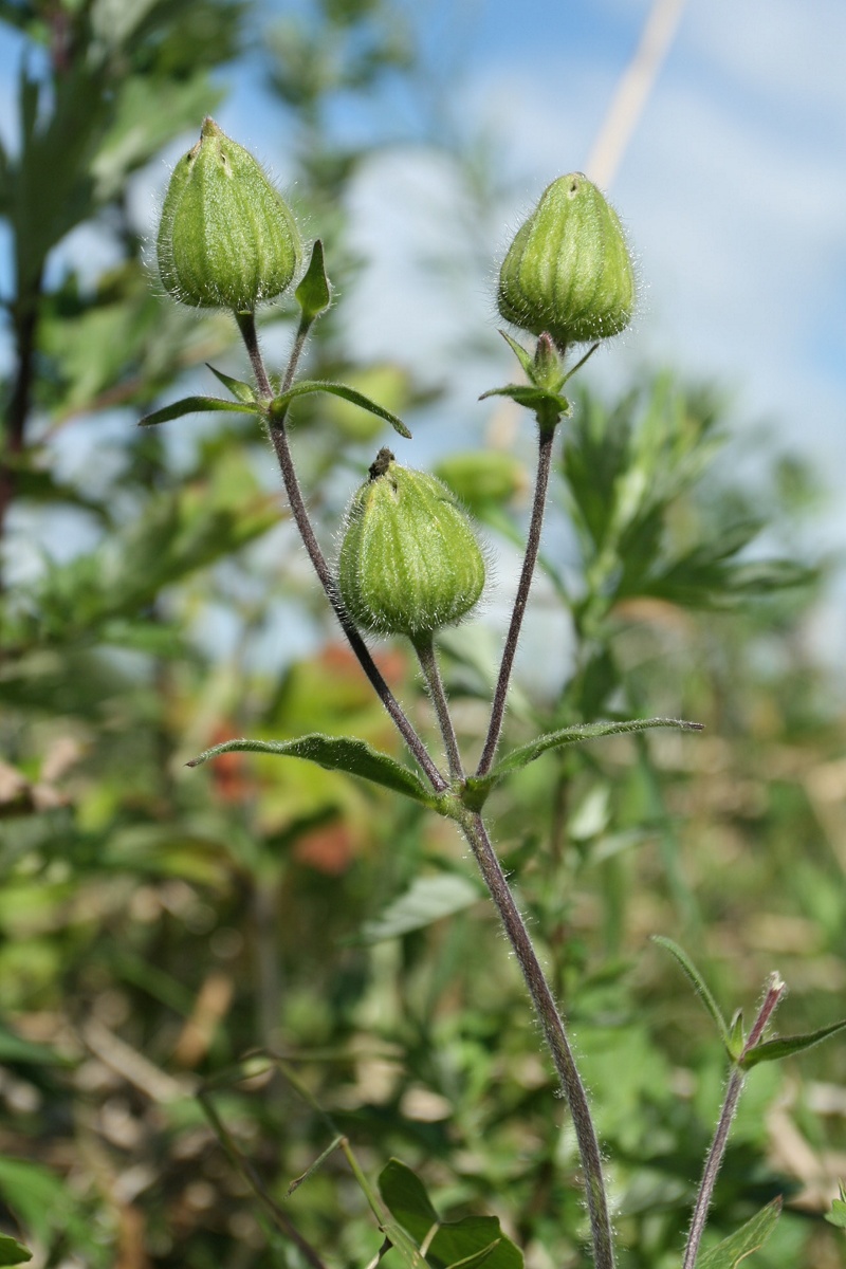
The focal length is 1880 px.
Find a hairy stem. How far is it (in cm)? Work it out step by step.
Pixel: (319, 557)
Edge pixels: (236, 313), (438, 789)
Span in the image = √((438 − 236)² + (789 − 313)²) = 517 px
True span ≈ 5.7 cm
Distance = focal length × true span / span in the image = 1880 × 5.7 / 517 = 20.7 cm
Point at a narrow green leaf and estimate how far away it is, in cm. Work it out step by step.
Pixel: (332, 760)
Edge pixels: (205, 750), (434, 798)
Span in the image = √((434 − 205)² + (798 − 750)²) = 234 px
True span ≈ 2.5 cm
Distance = focal length × true span / span in the image = 1880 × 2.5 / 234 = 20.1 cm
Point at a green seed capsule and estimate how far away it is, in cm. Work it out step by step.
Pixel: (226, 228)
Edge pixels: (205, 120), (239, 310)
Span in the image = √((239 − 205)² + (310 − 120)²) = 193 px
True span ≈ 2.2 cm
Distance = focal length × true span / span in the image = 1880 × 2.2 / 193 = 21.4 cm
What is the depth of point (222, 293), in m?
0.21
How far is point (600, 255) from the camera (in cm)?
21.7
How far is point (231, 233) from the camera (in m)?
0.21
